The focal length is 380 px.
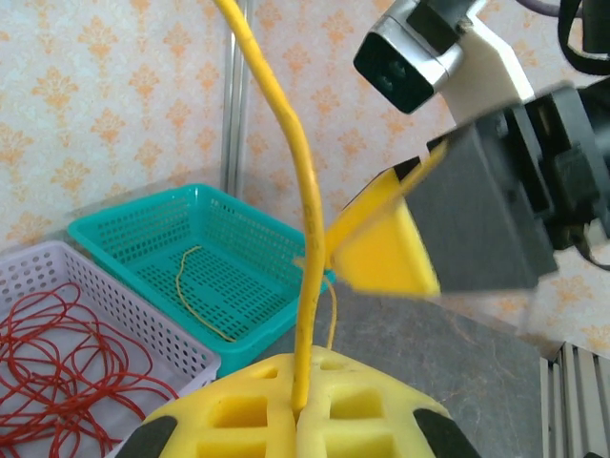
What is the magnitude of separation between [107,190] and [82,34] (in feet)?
0.765

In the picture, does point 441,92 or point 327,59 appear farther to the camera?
point 327,59

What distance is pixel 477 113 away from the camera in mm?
175

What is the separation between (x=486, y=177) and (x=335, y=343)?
18.48 inches

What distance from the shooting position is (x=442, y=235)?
0.406 feet

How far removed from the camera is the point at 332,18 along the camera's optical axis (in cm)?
63.6

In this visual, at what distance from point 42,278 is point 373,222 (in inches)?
22.58

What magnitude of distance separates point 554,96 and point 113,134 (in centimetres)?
61.5

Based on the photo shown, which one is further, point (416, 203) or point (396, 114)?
point (396, 114)

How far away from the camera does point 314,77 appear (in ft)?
2.273

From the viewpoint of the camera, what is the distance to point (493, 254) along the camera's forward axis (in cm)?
12.4

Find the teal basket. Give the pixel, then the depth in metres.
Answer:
[239, 272], 0.670 metres

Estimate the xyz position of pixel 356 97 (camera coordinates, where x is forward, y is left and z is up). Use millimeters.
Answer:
(667, -101, 236)

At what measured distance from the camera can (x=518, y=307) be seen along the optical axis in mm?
655

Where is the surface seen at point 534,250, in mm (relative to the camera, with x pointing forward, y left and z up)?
(129, -81, -7)

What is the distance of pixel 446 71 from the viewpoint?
6.29 inches

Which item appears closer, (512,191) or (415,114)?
(512,191)

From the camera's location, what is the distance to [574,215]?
130 mm
